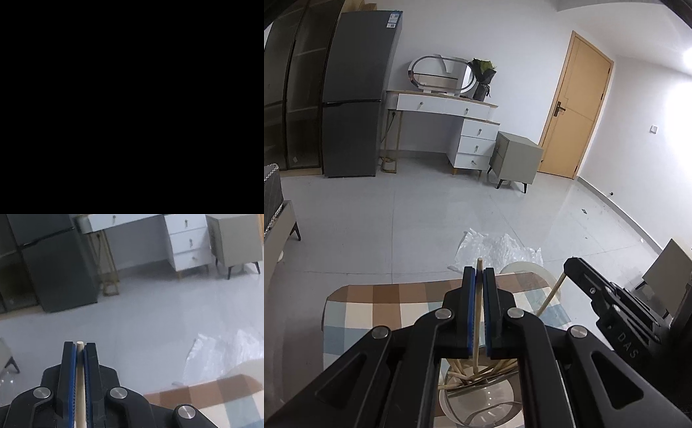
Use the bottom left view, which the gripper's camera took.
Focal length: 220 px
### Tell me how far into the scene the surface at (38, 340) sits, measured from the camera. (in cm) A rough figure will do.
144 cm

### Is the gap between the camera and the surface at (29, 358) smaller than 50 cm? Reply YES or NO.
NO

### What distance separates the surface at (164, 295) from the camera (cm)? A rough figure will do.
163 cm

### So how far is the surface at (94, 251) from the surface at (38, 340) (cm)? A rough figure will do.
102 cm

